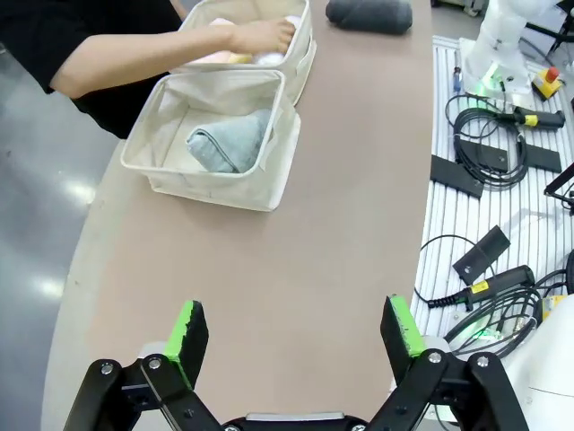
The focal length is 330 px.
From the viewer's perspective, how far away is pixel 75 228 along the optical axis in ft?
5.716

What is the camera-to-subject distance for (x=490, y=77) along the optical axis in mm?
714

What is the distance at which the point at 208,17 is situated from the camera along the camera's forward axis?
0.671 meters

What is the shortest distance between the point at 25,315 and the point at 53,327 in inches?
13.32

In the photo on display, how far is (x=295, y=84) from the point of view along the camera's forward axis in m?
0.614

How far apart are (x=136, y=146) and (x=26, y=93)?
324.0 cm

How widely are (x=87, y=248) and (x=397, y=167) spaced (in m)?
1.771

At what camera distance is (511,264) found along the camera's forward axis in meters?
0.614

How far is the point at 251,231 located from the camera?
583 mm

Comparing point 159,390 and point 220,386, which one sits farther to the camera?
point 220,386

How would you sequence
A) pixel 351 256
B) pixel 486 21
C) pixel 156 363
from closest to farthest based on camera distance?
1. pixel 156 363
2. pixel 351 256
3. pixel 486 21

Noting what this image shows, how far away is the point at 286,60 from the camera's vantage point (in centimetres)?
53.6

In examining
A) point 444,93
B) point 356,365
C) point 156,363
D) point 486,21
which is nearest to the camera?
point 156,363

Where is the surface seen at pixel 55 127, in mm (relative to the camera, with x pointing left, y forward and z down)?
(1882, 2107, -748)

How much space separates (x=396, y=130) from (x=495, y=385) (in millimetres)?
591

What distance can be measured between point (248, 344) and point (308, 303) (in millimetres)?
124

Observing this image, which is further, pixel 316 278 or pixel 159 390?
pixel 316 278

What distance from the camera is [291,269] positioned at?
1.805ft

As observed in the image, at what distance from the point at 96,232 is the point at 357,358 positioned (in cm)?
171.6

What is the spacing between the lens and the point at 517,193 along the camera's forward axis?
65.8cm

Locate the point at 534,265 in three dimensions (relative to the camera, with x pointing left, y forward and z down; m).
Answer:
(-0.585, 0.602, 0.107)

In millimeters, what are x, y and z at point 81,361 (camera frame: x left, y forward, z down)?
(1152, 1452, 798)

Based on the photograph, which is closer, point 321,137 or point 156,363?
point 156,363
